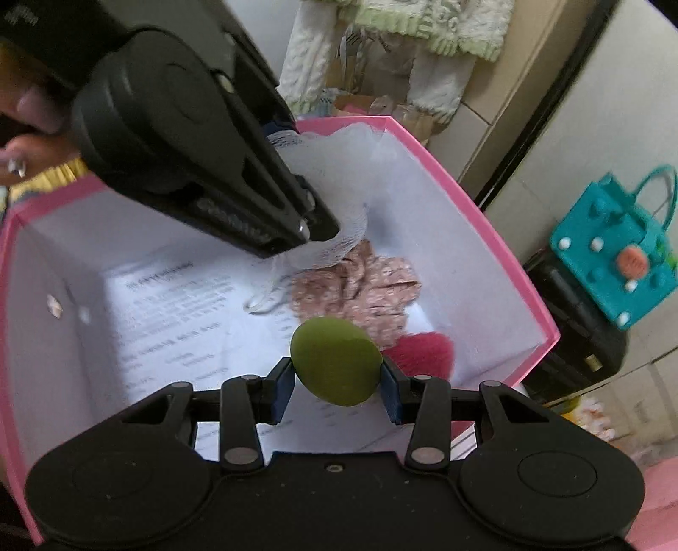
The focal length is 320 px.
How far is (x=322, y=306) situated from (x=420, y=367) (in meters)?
0.08

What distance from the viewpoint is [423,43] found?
564mm

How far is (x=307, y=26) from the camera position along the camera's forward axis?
51.4cm

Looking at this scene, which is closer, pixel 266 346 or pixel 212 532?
pixel 212 532

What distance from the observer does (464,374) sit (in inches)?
8.76

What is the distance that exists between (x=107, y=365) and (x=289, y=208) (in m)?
0.19

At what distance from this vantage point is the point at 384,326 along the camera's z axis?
0.21 m

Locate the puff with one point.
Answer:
(335, 170)

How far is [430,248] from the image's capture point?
23.0 cm

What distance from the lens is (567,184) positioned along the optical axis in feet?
1.95

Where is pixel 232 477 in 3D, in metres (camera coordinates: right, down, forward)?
(-0.020, 0.037, 0.054)

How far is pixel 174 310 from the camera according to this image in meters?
0.22

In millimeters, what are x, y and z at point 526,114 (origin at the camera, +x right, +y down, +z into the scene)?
(609, -567, 743)

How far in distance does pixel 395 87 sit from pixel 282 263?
1.06 metres

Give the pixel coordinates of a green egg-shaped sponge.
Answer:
[335,360]

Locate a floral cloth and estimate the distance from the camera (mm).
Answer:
[365, 288], 227 mm

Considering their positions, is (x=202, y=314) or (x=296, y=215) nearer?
(x=296, y=215)

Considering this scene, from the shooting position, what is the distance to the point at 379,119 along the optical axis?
0.683 ft

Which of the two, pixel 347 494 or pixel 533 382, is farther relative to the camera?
pixel 533 382

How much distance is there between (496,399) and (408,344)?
5.15 inches
